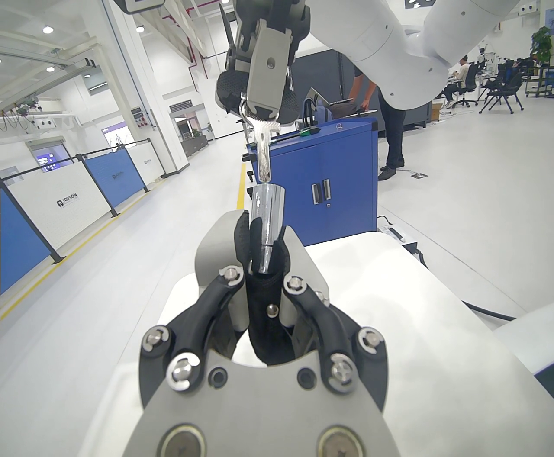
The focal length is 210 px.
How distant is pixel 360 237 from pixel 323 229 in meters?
0.671

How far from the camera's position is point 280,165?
3.304 feet

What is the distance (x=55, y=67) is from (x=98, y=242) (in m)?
4.372

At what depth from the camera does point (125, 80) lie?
4.260 m

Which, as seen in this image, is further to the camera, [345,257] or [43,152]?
[43,152]

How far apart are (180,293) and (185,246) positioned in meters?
1.662

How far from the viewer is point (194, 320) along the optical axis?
0.235 ft

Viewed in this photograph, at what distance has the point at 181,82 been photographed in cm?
598.7

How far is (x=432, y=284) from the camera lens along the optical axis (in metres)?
0.379

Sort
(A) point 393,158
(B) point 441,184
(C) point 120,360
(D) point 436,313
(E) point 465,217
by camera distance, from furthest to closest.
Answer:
(A) point 393,158 > (B) point 441,184 > (E) point 465,217 > (C) point 120,360 > (D) point 436,313

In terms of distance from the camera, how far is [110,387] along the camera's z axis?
315mm

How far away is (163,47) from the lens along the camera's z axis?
5477mm

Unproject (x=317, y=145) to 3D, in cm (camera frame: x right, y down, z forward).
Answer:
(25.1, -41.4, 98.0)

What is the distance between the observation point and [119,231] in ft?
9.953

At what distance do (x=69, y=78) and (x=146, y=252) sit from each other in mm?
5108

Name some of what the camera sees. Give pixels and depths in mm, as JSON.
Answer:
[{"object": "key", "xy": [264, 151], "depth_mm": 135}, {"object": "lock", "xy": [267, 225], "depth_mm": 116}, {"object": "blue cabinet", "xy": [341, 181], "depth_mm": 1077}]

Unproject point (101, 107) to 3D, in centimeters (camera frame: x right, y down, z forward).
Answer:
(-410.5, -311.6, 488.5)

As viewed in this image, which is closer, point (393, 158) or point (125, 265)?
point (125, 265)
